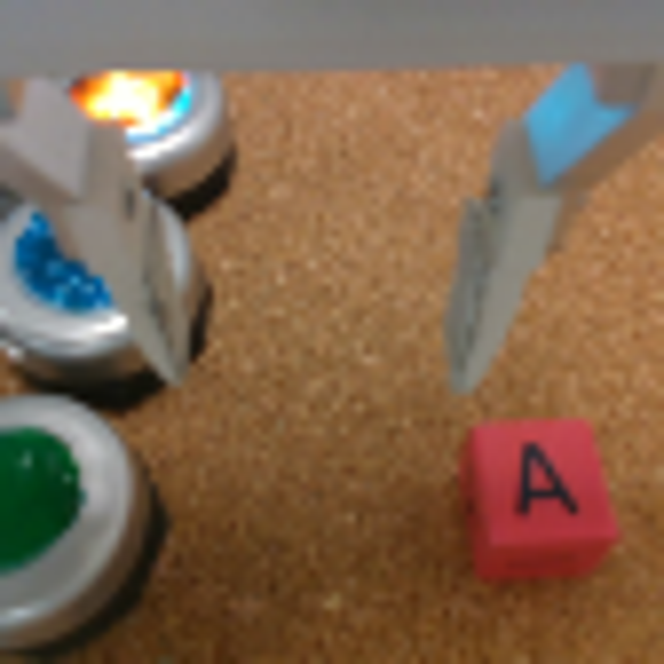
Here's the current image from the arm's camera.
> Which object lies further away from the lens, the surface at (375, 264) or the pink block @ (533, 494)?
the surface at (375, 264)
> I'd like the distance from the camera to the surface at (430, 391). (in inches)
approximately 11.1 in
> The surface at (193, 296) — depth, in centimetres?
approximately 26.9 cm
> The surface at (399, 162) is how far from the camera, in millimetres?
approximately 336 mm
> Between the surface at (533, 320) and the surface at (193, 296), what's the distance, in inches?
approximately 4.7 in
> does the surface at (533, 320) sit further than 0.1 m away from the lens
yep
